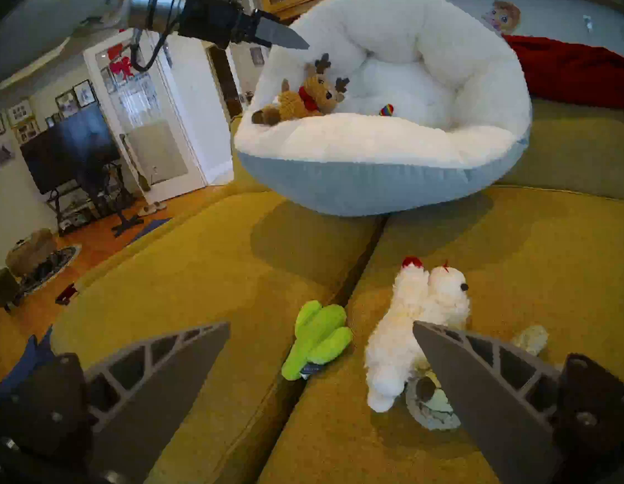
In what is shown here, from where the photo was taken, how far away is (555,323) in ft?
0.79

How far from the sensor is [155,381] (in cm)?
6.7

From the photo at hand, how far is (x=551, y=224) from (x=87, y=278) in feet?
3.43

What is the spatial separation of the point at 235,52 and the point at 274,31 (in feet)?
5.56

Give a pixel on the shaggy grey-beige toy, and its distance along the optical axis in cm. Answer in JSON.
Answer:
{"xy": [433, 402], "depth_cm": 18.3}

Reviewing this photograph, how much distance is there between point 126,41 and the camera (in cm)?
254.5

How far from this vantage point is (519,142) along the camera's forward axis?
1.210 ft

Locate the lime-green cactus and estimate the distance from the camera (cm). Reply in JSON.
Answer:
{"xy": [316, 341], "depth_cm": 30.7}

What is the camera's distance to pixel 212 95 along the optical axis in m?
3.47

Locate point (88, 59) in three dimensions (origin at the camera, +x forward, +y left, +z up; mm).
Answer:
(2433, 2507, 2053)

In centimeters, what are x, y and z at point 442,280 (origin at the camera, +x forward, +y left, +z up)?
(26.9, -13.5, -3.9)

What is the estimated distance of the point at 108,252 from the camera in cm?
250.2

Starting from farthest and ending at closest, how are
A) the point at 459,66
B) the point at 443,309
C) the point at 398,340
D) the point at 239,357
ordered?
the point at 459,66, the point at 239,357, the point at 443,309, the point at 398,340

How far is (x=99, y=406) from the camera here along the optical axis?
2.25 inches

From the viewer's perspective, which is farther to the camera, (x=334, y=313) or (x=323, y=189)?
(x=323, y=189)

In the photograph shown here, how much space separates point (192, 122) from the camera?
127.03 inches

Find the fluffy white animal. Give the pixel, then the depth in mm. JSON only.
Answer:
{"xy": [398, 333], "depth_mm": 219}

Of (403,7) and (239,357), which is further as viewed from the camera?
(403,7)

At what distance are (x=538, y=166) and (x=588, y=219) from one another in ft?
0.61

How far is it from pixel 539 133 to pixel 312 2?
1.75 m
